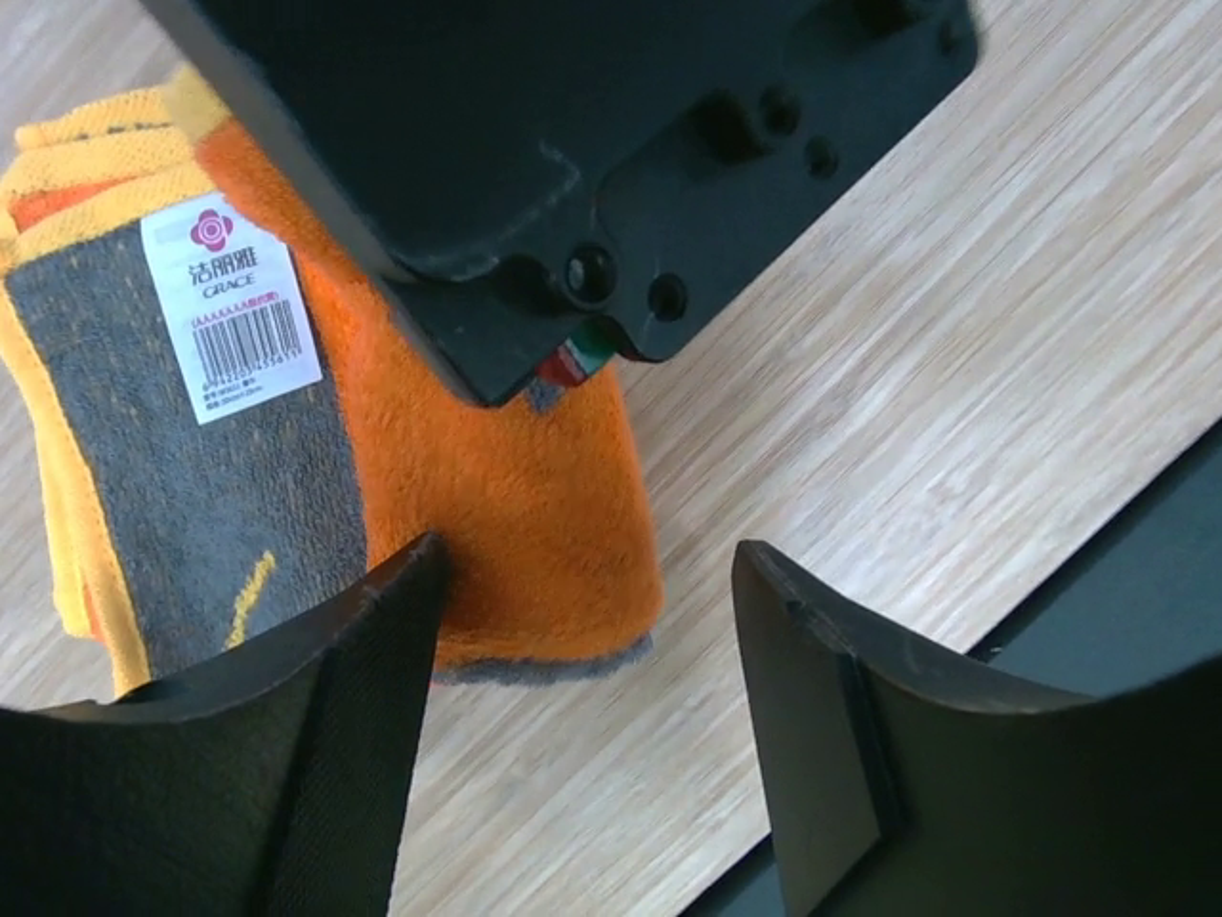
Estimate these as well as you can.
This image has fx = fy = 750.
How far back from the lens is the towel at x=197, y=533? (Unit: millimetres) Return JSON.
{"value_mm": 167}
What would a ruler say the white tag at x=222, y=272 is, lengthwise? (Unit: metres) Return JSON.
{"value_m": 0.046}
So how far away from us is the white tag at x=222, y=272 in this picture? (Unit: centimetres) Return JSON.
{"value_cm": 16.2}
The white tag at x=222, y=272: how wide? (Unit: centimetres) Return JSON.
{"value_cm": 3.0}
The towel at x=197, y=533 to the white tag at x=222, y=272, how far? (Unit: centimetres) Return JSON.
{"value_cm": 5.8}
